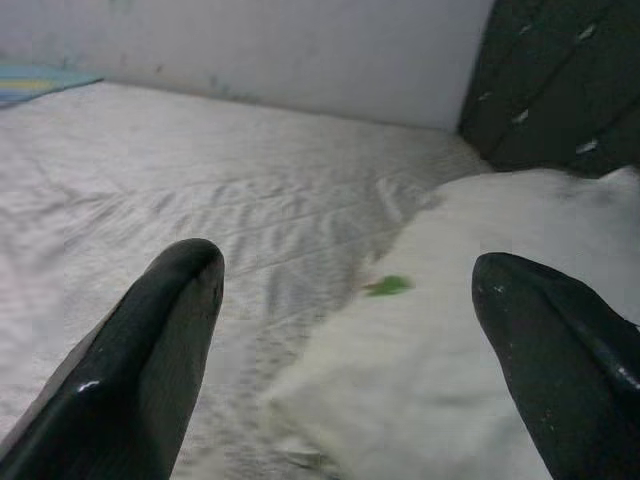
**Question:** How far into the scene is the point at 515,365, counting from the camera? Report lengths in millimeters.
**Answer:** Approximately 84mm

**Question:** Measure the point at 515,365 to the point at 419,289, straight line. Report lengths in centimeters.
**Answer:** Approximately 25.6cm

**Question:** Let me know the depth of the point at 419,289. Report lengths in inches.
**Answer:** Approximately 13.3in

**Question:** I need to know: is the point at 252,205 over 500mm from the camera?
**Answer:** Yes

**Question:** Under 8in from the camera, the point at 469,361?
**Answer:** No

